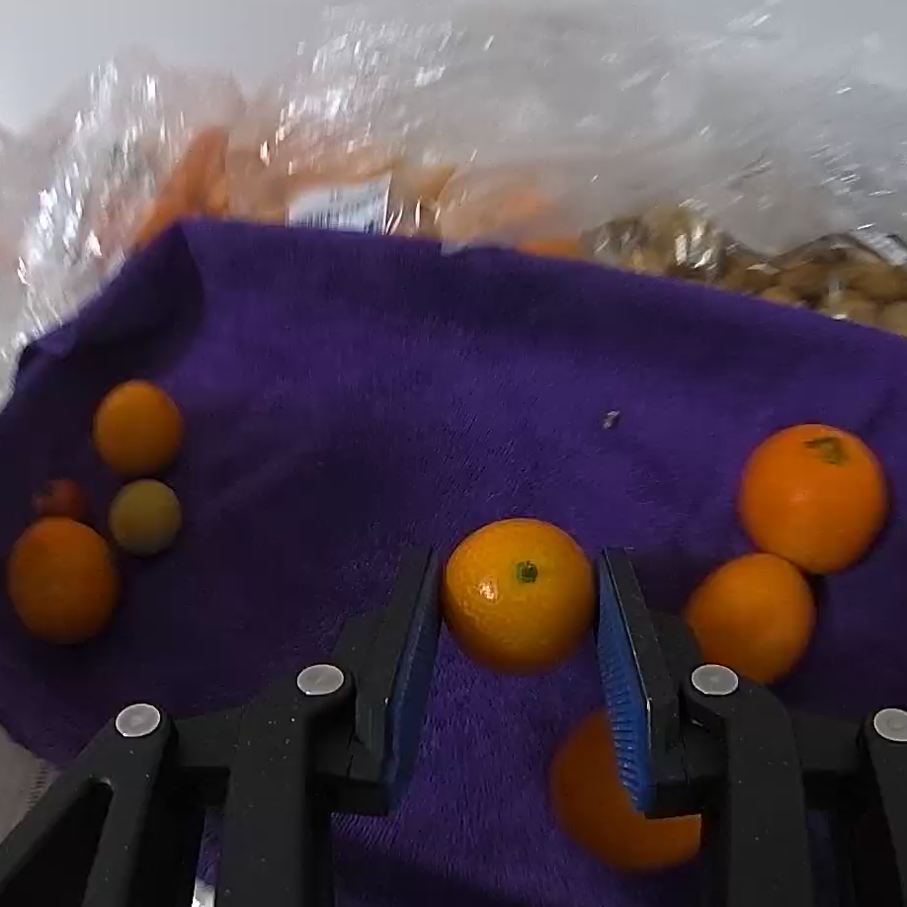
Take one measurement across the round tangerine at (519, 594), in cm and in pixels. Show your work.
Actual size: about 2.9 cm
Edges: (519, 519), (519, 673)
Size in the image = 673 - 519 = 154 px
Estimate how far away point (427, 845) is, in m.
0.118
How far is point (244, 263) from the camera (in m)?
0.241
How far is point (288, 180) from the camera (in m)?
0.251
